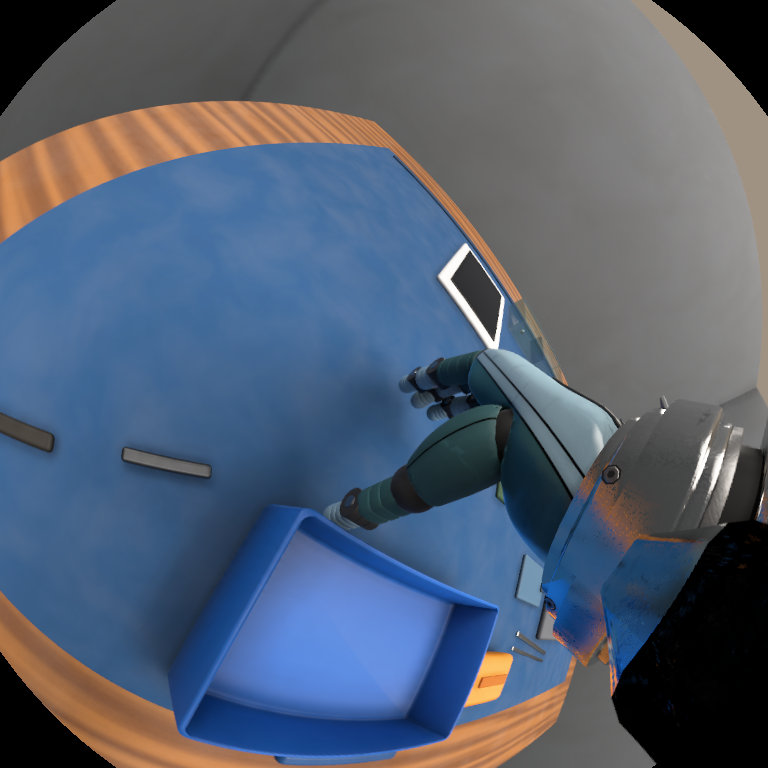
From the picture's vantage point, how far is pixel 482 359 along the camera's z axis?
0.358 feet

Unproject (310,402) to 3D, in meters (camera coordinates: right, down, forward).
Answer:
(-0.044, 0.011, 0.164)

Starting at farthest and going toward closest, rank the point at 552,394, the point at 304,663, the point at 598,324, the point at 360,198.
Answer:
the point at 598,324, the point at 360,198, the point at 304,663, the point at 552,394

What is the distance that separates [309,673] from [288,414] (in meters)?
0.156

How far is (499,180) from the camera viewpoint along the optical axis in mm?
750

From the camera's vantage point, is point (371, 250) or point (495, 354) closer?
point (495, 354)

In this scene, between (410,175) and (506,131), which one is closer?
(410,175)

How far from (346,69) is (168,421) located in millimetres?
1300

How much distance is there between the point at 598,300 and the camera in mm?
869

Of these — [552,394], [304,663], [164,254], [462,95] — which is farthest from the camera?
[462,95]

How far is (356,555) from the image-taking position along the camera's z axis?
0.421ft

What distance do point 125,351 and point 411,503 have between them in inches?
5.80

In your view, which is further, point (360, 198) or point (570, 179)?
point (570, 179)

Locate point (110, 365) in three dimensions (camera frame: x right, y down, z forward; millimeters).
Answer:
(-131, -9, 89)

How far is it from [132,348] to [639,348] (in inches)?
59.01

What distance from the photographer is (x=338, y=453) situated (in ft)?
0.544

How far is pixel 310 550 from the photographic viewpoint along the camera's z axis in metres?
0.129

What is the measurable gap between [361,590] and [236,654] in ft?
0.274

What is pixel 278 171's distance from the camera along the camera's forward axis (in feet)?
0.685

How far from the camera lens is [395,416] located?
0.209 meters

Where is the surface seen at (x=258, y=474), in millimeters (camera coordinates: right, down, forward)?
(-64, 46, 129)

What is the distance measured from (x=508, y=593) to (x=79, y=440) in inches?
15.34

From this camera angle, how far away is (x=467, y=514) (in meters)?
0.231
